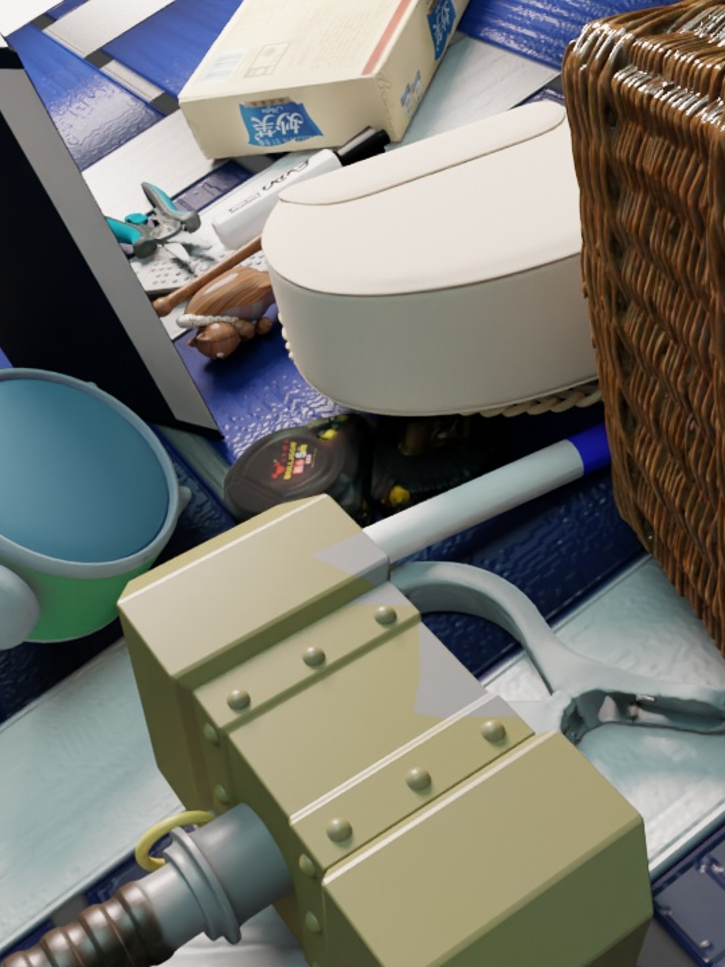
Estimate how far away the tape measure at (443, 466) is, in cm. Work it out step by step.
Opposite edges: (372, 451), (509, 451)
Physical size across the line of sight ≈ 6.4 cm
Size in pixels = 509 − 372 = 137 px
Focal length ≈ 1230 px
Distance from the camera = focal length × physical size ÷ size in pixels = 1230 × 6.4 ÷ 137 = 57.5 cm
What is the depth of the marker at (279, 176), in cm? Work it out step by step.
Opposite edges: (218, 239), (381, 129)
Physical size across the line of sight ≈ 12.5 cm
Size in pixels = √((381 − 218)² + (239 − 129)²) = 197 px
Distance from the camera = focal length × physical size ÷ size in pixels = 1230 × 12.5 ÷ 197 = 78.0 cm
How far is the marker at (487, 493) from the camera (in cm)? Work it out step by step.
Opposite edges: (377, 546), (608, 441)
Physical size across the line of sight ≈ 11.1 cm
Size in pixels = √((608 − 377)² + (546 − 441)²) = 254 px
Distance from the camera = focal length × physical size ÷ size in pixels = 1230 × 11.1 ÷ 254 = 53.8 cm
